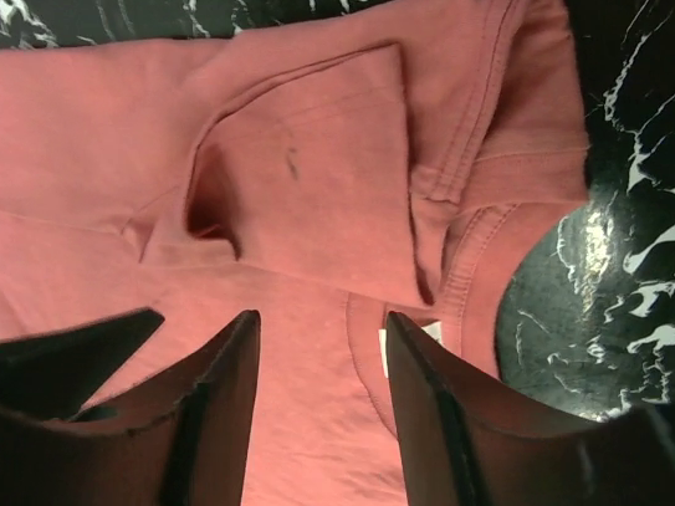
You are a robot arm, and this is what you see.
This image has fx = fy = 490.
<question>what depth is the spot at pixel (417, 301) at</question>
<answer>approx. 22.0 cm</answer>
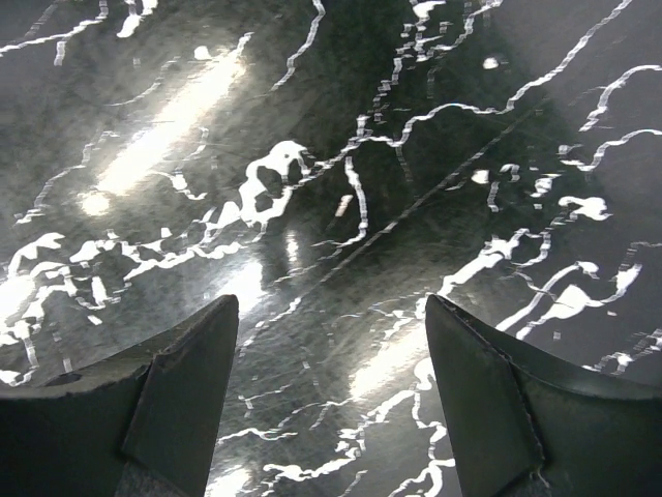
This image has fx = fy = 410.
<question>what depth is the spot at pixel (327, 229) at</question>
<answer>approx. 19.5 cm</answer>
